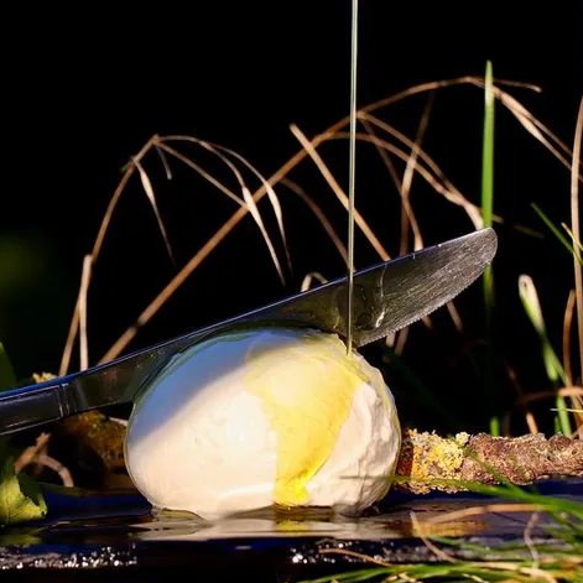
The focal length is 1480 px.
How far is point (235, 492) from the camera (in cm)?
35.7
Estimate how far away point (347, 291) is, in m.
0.374
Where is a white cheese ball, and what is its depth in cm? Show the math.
Pixel: (264, 427)
Opposite edges: (128, 435), (397, 420)
Size in pixels = √((397 - 128)² + (435 - 420)²) = 269 px
Real size ≈ 6.6 cm
Depth = focal length × real size / size in pixels = 1480 × 6.6 / 269 = 36.3 cm
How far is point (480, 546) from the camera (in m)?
0.311
